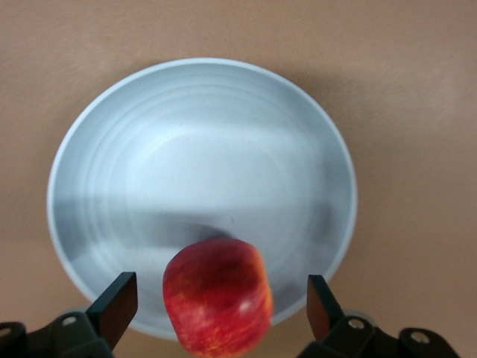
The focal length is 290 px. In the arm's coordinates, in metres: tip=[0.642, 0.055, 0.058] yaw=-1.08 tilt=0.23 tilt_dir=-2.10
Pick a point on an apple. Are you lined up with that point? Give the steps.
Apple: pixel (216, 289)
Going straight down, the gripper lands at: (222, 291)
Offset right in the picture: about -0.003 m
Offset up in the picture: about 0.004 m
Picture right, in the arm's axes = (cos(yaw), sin(yaw)) = (cos(-1.08), sin(-1.08)) = (0.471, -0.882)
Picture up, in the arm's axes = (-sin(yaw), cos(yaw)) = (0.882, 0.471)
Move = offset right * picture right + offset up * picture up = -0.003 * (0.471, -0.882) + 0.004 * (0.882, 0.471) = (0.002, 0.005) m
New position = tip + move = (0.642, 0.055) + (0.002, 0.005) = (0.644, 0.060) m
Length of the move = sqrt(0.002^2 + 0.005^2) = 0.005 m
Lined up (within 0.02 m)? 0.005 < 0.02, so yes
